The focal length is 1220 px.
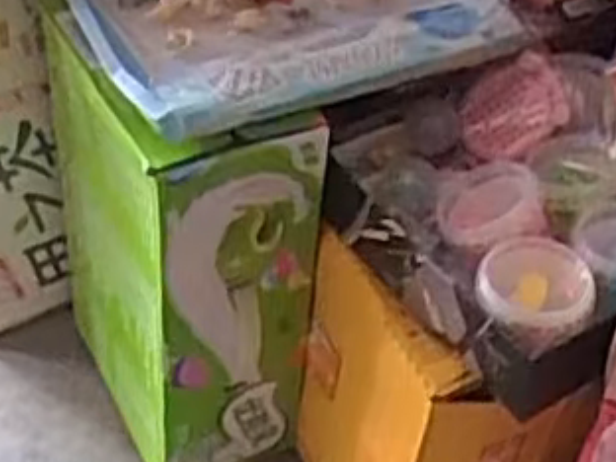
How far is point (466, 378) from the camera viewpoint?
733 mm

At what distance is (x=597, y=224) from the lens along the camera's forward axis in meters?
0.741

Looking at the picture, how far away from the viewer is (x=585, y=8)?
2.986 feet

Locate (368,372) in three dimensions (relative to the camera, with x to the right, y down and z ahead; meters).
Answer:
(0.040, 0.095, 0.820)

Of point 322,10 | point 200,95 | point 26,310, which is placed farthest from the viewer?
point 26,310

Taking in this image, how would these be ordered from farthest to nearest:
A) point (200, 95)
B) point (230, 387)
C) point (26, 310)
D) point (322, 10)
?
point (26, 310)
point (230, 387)
point (322, 10)
point (200, 95)

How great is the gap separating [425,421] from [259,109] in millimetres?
217

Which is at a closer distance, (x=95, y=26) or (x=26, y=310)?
(x=95, y=26)

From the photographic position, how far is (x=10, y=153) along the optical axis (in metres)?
0.913

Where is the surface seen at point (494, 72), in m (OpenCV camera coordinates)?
(0.126, -0.107, 0.819)

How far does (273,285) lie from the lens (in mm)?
822

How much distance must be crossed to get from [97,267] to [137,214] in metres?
0.186

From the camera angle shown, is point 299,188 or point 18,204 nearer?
point 299,188

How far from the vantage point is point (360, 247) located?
2.632 feet

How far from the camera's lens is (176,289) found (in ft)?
2.577

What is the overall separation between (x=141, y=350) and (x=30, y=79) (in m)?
0.207

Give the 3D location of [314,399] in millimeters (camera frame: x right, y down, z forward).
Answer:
(5, 126, 918)

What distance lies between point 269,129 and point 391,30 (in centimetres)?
11.4

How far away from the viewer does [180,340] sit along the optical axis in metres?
0.817

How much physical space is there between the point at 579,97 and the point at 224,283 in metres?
0.271

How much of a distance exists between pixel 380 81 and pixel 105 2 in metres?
0.180

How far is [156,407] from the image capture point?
2.901ft
